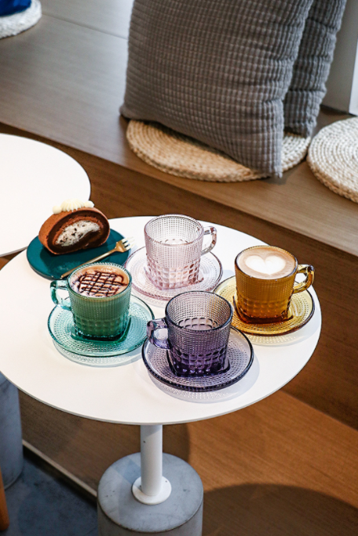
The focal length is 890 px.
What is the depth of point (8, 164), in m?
1.729
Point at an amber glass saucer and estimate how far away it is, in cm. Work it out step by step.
Location: (275, 328)
Endpoints: (213, 291), (309, 319)
Size in pixels = √((309 − 213)² + (319 − 291)²) = 100 px
Real size ≈ 14.2 cm
Depth = focal length × real size ÷ size in pixels = 890 × 14.2 ÷ 100 = 126.4 cm
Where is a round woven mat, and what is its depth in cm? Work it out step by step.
Location: (200, 154)
Endpoints: (129, 145), (302, 159)
Size in pixels = √((302 − 129)² + (159 − 145)²) = 174 px
Real size ≈ 40.2 cm
Depth = focal length × real size ÷ size in pixels = 890 × 40.2 ÷ 174 = 205.6 cm
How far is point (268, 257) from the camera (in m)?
1.269
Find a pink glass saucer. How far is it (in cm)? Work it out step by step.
Location: (167, 294)
Endpoints: (132, 277), (221, 276)
Size in pixels = √((221 − 132)² + (277 − 276)²) = 89 px
Real size ≈ 13.3 cm
Depth = focal length × real size ÷ size in pixels = 890 × 13.3 ÷ 89 = 133.0 cm
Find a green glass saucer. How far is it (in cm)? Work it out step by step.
Location: (96, 346)
Endpoints: (54, 343), (146, 331)
Size in pixels = √((146 − 54)² + (343 − 331)²) = 93 px
Real size ≈ 12.6 cm
Depth = focal length × real size ÷ size in pixels = 890 × 12.6 ÷ 93 = 120.6 cm
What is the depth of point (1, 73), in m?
2.528
